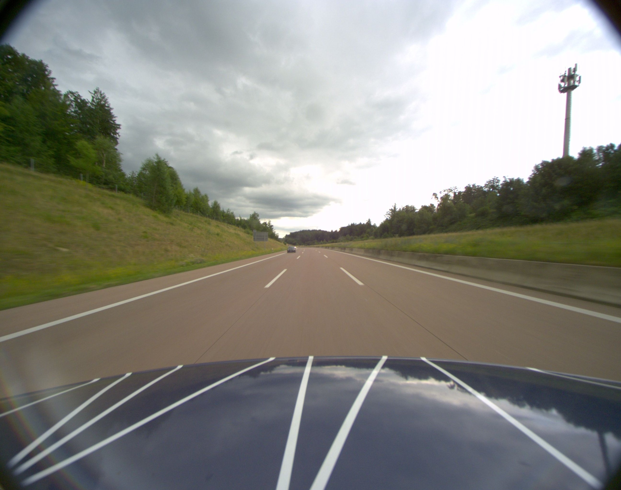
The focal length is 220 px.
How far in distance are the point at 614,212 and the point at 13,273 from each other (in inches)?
2488

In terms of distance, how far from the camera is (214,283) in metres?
9.95

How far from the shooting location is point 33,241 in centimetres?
1289

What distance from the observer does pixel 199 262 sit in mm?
20661

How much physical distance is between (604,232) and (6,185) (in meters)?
57.6

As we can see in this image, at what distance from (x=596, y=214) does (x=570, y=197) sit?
8.24m

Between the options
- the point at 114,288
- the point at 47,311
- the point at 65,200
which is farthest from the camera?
the point at 65,200

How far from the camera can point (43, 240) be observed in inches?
530

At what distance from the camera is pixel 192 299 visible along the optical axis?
7.12m

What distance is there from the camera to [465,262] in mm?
9415

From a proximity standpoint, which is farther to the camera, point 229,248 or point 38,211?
point 229,248

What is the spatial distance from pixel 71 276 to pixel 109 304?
7.20 m

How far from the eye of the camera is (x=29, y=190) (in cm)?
1858

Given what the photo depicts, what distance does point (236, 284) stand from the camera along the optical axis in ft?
32.0

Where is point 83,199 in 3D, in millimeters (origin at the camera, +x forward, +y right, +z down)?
(23246, -24347, -5071)

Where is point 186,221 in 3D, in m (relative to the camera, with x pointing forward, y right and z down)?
(41.76, -23.93, -4.99)

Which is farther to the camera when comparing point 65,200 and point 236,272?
point 65,200

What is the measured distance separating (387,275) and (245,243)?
47.6 m

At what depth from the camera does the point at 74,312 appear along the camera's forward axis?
6033mm

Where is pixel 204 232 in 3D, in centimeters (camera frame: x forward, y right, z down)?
(4104, -2027, -288)

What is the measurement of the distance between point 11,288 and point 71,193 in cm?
2068

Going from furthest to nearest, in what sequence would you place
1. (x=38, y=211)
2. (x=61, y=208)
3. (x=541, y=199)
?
(x=541, y=199) → (x=61, y=208) → (x=38, y=211)

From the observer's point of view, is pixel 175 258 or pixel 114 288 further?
pixel 175 258
